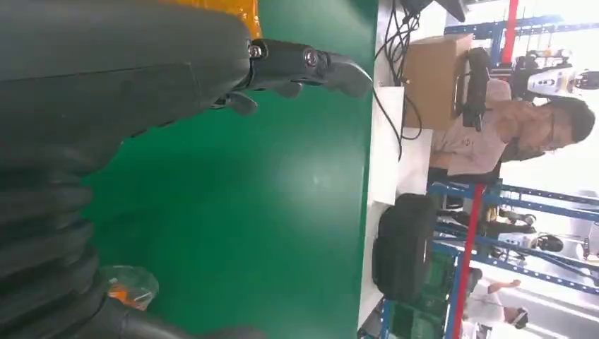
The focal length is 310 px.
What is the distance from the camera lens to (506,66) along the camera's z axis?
1.885m

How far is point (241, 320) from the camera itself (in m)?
0.390
